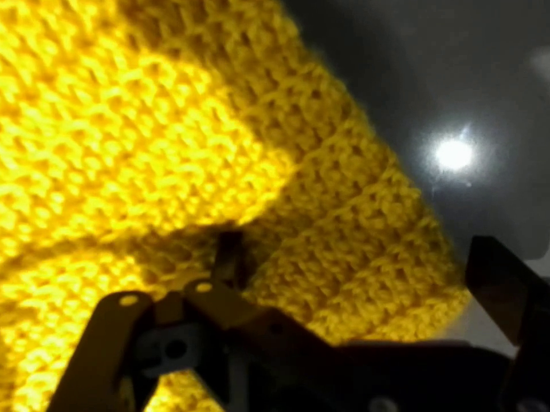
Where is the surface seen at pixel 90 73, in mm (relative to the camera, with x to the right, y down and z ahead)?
(-56, -41, 129)

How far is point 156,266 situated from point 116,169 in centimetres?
3.7

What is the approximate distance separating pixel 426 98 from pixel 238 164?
0.077 m

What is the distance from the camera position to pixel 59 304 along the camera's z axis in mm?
149

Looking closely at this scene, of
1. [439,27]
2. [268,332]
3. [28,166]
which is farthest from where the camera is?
[439,27]

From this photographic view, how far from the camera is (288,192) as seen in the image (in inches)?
5.90

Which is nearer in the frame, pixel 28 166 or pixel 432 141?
pixel 28 166

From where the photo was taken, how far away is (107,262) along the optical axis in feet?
0.484

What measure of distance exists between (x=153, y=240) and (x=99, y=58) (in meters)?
0.061

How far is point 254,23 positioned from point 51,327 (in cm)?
12.5

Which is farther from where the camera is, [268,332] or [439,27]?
[439,27]

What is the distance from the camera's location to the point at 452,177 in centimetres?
17.0

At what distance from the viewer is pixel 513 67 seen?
16.1 centimetres

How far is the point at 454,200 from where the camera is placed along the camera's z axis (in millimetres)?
172

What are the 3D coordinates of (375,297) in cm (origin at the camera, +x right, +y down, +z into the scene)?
(3.9, 3.5, 16.1)

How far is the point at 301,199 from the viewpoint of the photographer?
15.1 centimetres

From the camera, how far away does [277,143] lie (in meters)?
0.143

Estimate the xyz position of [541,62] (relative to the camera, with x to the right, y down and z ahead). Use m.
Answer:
(0.103, -0.056, 0.162)

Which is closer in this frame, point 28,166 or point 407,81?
point 28,166

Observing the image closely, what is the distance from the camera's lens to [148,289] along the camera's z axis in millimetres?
152

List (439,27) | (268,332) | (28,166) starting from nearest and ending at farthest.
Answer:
(268,332) → (28,166) → (439,27)

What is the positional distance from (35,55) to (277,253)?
0.328 ft

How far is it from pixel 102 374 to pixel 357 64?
129 mm
